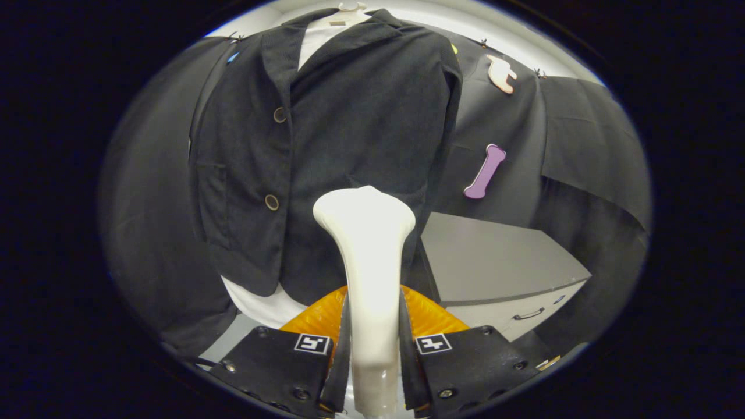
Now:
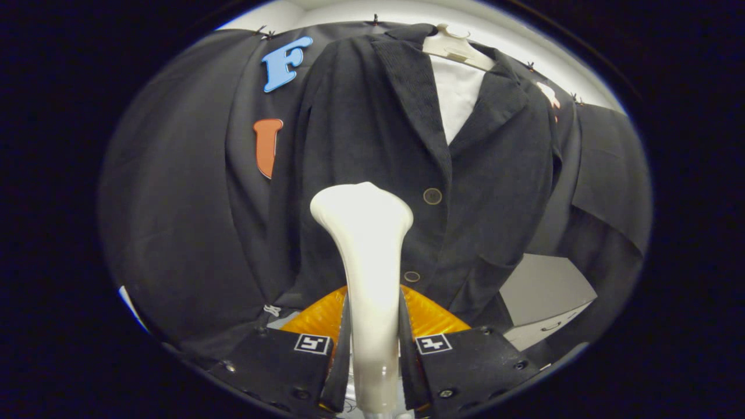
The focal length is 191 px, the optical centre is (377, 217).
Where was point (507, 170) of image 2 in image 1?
[360, 83]
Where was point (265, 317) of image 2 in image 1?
[234, 308]
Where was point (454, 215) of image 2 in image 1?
[299, 129]
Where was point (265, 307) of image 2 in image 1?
hidden
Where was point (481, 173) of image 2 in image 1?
[326, 89]
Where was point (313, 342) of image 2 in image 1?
on the gripper
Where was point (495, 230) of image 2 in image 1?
[355, 141]
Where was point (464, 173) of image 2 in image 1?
[306, 92]
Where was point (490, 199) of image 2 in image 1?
[340, 109]
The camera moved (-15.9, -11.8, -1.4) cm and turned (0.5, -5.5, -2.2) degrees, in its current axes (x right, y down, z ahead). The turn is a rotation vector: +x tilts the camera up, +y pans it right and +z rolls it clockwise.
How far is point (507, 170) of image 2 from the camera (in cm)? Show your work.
Match in image 1: (360, 83)
Lens distortion: too large to triangulate
Depth ≈ 19.2 cm
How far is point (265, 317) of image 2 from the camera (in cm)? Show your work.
Match in image 1: (234, 308)
Lens distortion: too large to triangulate
Depth ≈ 102.4 cm
